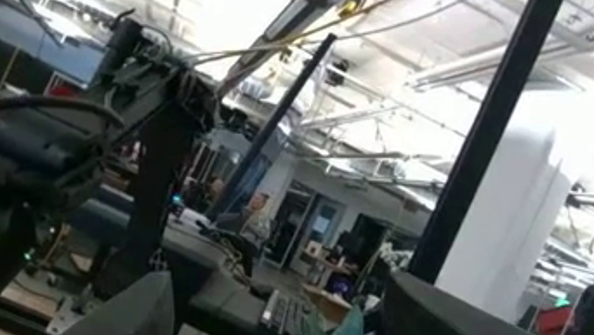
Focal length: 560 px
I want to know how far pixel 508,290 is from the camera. about 429.9 centimetres
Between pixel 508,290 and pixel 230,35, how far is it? about 324.3 centimetres
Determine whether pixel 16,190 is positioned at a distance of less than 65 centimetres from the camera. yep
